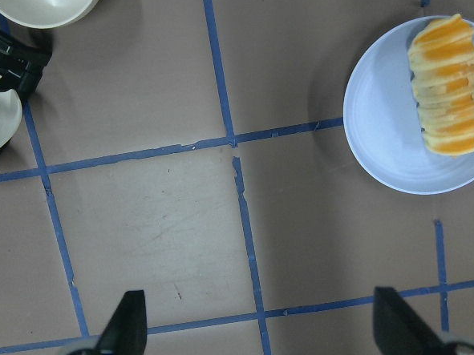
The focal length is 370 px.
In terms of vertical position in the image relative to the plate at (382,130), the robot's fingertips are further down.
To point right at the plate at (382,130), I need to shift 6.7 in right and 2.6 in up.
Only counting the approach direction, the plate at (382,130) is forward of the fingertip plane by 11.6 in.
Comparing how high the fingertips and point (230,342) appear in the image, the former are higher.
